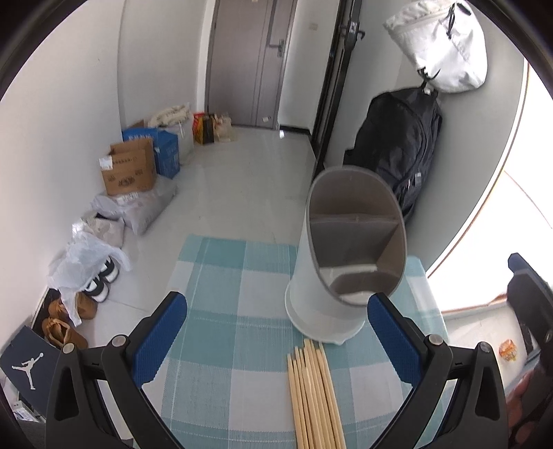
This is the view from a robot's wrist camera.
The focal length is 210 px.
Input: Less than 42 centimetres between the lens and the checked tablecloth seen at <221, 366>? Write 1 for yes and 0 for no. If it isn't there, say not visible.
Output: 1
Input: Point to the white utensil holder, then give the depth in cm. If it isn't there, say not visible.
Output: <332, 297>, 17.0 centimetres
Input: what is distance of point <207, 192> to the camera
Report lengths in cm.
Output: 116.6
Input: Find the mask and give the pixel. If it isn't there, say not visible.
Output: not visible
